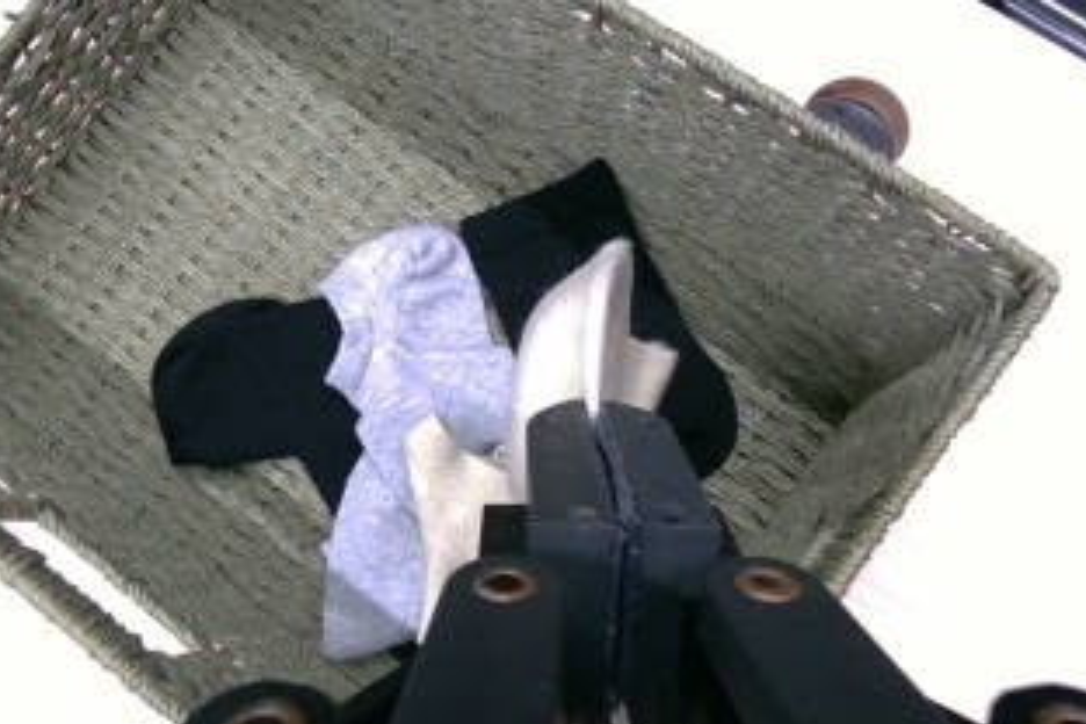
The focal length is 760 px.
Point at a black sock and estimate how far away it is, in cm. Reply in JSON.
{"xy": [245, 402], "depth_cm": 33.5}
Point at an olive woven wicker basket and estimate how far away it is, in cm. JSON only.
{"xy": [179, 144], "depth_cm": 36.5}
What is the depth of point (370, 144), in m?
0.359
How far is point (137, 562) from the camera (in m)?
0.295
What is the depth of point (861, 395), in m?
0.324
